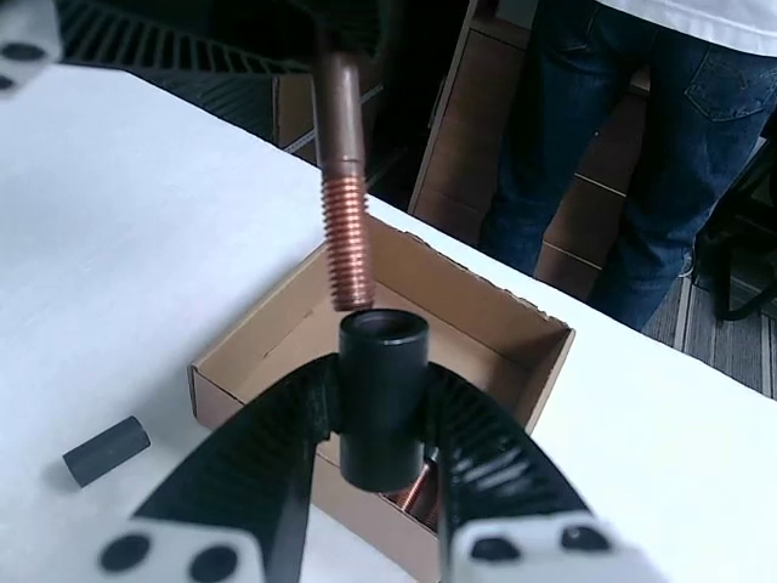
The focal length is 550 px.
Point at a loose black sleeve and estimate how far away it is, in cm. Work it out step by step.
Location: (105, 451)
Edges: (98, 435), (116, 466)
Apparent size = sqrt((116 - 98)^2 + (466 - 435)^2) = 36 px
True size: about 1.7 cm
Depth = focal length * true size / apparent size = 550 * 1.7 / 36 = 26.0 cm
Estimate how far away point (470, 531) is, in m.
0.08
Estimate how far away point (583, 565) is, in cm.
7.4
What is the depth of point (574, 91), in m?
0.89
